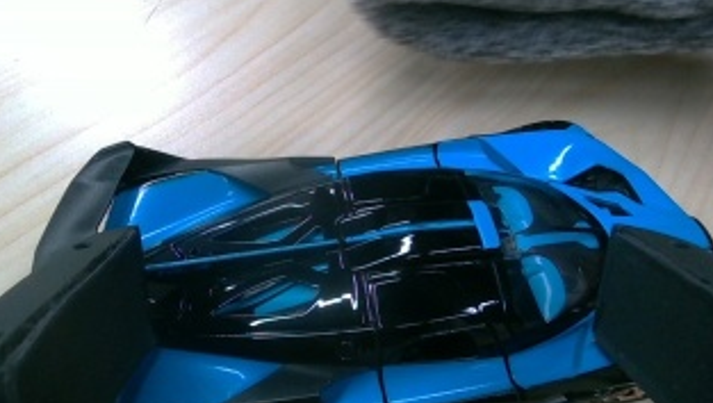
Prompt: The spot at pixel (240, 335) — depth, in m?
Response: 0.094 m

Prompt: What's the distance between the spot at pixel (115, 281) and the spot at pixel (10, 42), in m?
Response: 0.160 m

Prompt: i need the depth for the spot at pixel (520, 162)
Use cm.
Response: 12.6 cm

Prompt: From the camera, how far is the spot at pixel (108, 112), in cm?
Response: 16.1 cm

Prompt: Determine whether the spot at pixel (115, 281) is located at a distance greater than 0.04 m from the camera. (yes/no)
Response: yes

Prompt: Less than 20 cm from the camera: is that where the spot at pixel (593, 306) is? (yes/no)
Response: yes

